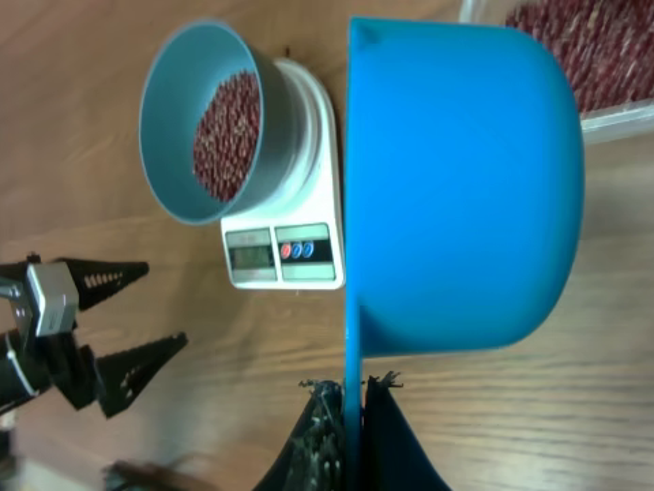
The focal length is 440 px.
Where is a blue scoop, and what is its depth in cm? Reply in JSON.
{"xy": [463, 206], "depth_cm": 8.2}
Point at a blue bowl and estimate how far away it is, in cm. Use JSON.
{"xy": [206, 53], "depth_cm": 39.7}
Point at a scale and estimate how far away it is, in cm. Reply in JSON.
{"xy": [281, 236], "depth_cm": 43.2}
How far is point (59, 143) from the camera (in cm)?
72.8
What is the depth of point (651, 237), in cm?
28.2
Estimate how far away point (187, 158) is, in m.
0.44
